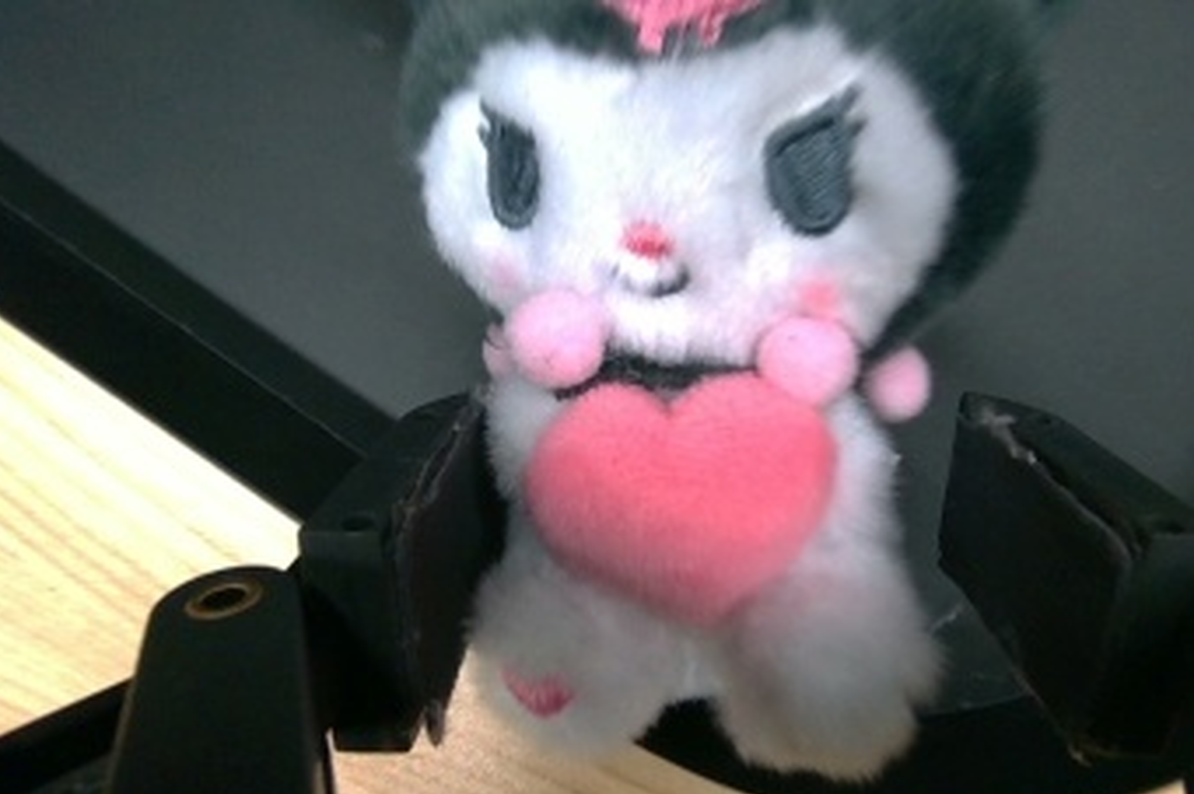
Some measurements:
**Question:** Before the grasp: does the velvety pink heart @ (681, 487) fit within a 5.1 cm grip aperture?
**Answer:** Yes

